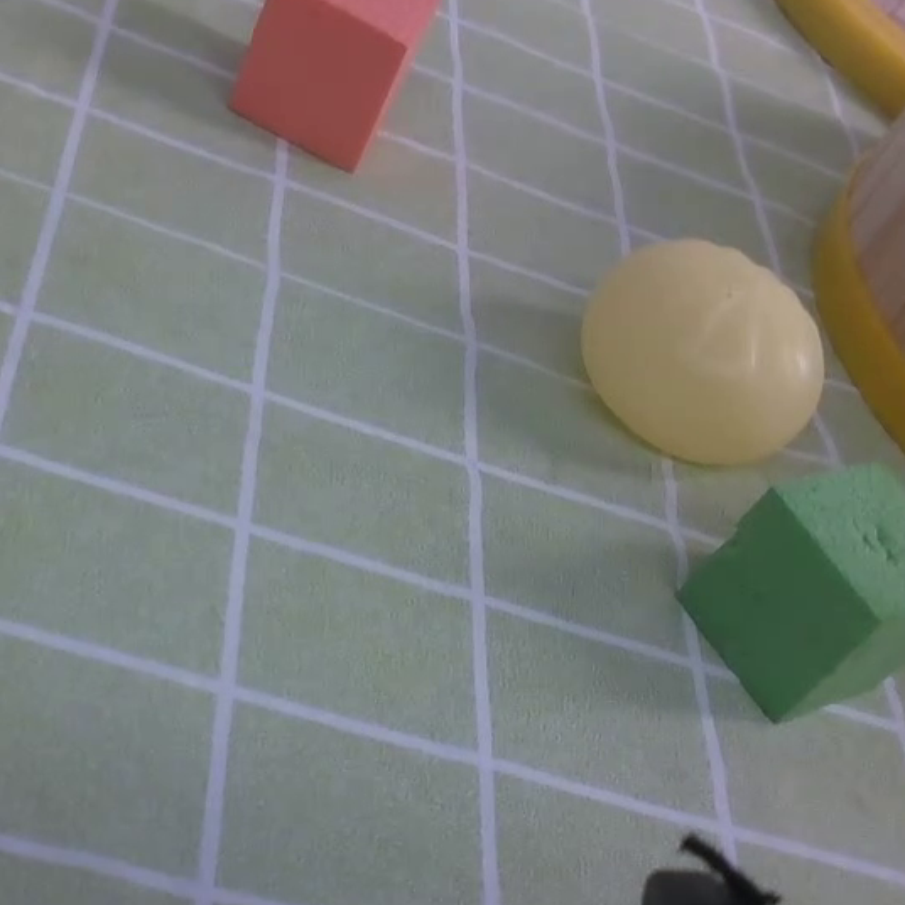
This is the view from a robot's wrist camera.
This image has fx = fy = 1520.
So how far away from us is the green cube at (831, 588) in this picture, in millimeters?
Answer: Roughly 283 mm.
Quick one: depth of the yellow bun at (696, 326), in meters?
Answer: Close to 0.328 m.
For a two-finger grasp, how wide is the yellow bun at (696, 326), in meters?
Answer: Probably around 0.054 m.
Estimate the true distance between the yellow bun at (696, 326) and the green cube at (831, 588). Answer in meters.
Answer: Just about 0.074 m.
